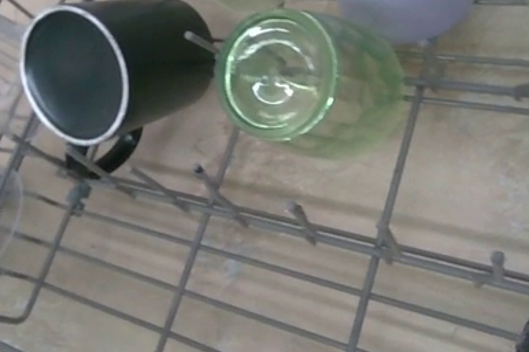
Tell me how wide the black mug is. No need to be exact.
115 mm
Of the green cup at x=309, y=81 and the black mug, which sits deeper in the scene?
the black mug
